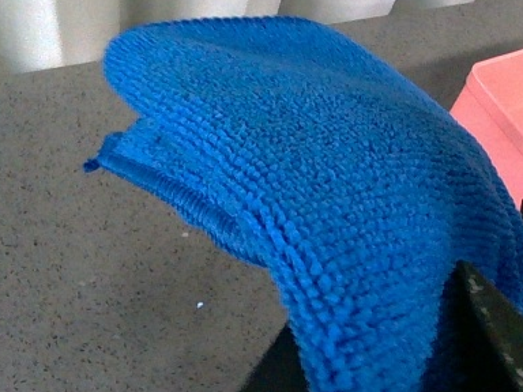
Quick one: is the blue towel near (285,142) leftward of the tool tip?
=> yes
